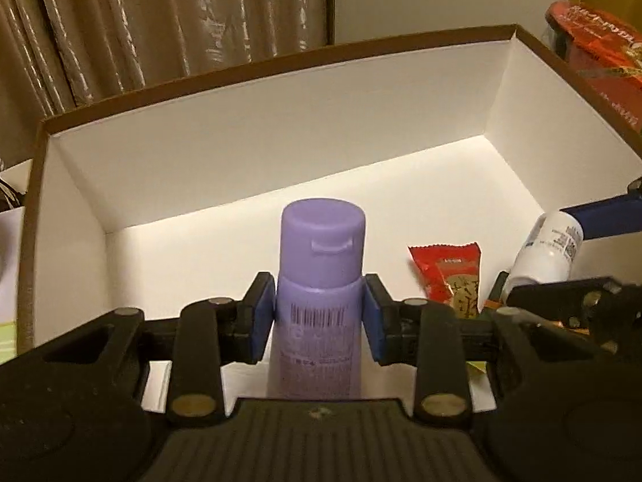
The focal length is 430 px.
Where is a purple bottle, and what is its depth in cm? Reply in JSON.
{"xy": [320, 278], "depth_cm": 12.7}
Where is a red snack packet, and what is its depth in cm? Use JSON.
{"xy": [447, 269], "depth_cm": 25.3}
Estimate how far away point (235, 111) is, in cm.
26.2
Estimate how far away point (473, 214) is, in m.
0.32
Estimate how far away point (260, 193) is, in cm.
32.4
